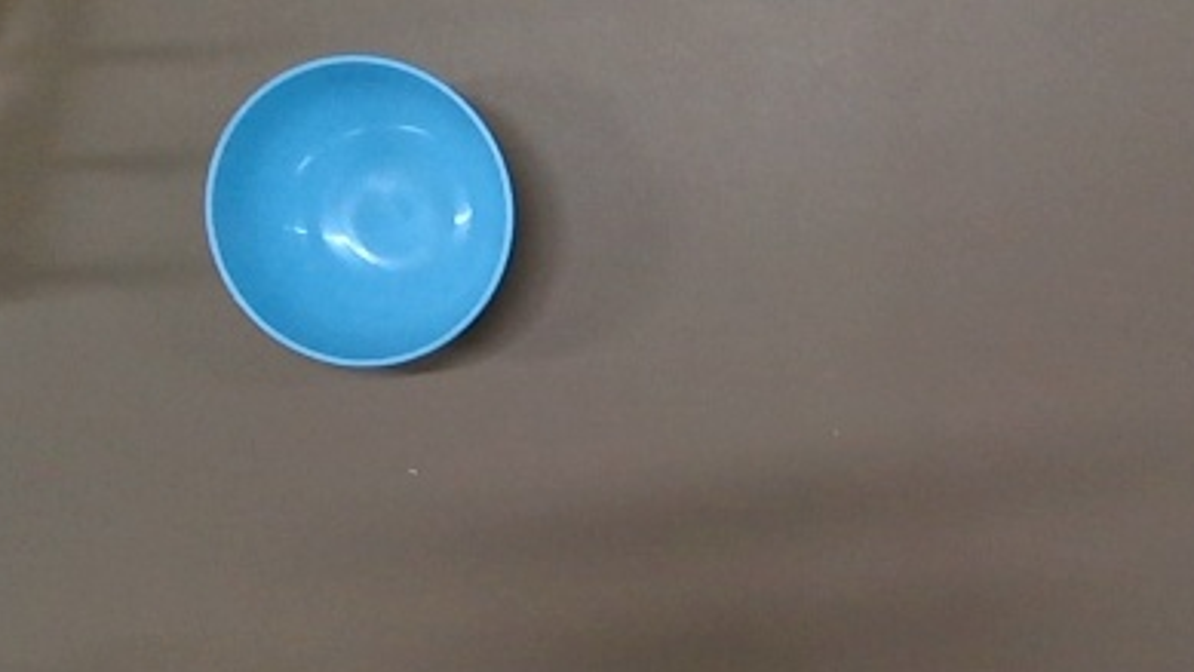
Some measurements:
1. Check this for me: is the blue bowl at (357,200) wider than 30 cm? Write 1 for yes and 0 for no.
0
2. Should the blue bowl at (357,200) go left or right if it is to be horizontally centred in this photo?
right
